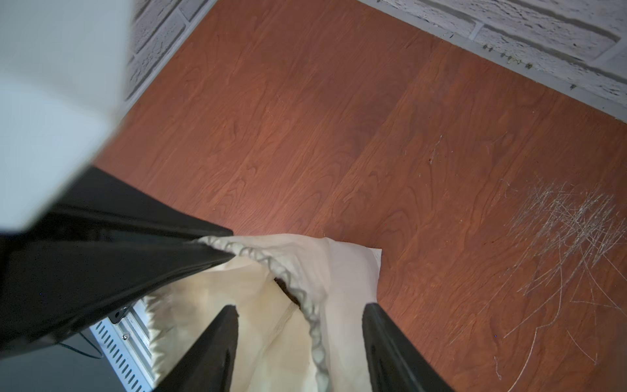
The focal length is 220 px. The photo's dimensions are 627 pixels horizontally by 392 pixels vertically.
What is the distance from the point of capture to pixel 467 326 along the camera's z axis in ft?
1.063

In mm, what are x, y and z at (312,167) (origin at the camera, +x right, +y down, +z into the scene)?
(18, -44, 418)

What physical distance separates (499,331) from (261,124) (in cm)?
50.7

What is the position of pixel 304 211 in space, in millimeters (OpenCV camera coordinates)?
(3, 33, 402)

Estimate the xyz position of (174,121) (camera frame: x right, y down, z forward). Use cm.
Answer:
(-29.1, -15.1, 50.0)

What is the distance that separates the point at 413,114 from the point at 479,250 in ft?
0.777

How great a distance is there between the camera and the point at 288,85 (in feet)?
1.528

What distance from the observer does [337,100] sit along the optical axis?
438 millimetres

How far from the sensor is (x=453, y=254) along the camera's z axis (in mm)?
346

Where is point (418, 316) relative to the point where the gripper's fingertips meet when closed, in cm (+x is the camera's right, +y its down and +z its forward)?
(17.8, 12.7, 24.2)

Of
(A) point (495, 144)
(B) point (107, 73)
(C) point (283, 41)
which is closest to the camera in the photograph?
(B) point (107, 73)

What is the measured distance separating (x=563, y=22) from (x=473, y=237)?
0.328m

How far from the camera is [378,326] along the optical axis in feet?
0.250

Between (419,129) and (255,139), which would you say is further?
(255,139)

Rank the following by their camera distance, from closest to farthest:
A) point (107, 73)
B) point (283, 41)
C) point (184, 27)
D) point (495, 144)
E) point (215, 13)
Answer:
point (107, 73) → point (495, 144) → point (283, 41) → point (215, 13) → point (184, 27)

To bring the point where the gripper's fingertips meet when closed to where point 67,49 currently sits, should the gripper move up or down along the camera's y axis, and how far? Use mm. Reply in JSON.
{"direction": "up", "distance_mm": 79}

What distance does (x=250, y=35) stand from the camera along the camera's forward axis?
513 millimetres

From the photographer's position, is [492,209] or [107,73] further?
[492,209]

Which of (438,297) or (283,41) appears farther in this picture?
(283,41)

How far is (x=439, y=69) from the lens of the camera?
0.415 metres

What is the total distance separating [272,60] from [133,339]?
58.8 cm

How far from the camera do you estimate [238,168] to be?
44.4cm

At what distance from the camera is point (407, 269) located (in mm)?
353

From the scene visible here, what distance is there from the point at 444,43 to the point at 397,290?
437mm

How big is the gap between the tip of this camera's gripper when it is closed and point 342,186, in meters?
0.320

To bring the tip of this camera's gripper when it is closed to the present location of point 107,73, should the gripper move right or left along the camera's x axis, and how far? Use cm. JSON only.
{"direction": "left", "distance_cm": 4.7}

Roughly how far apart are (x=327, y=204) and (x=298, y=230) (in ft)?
0.222
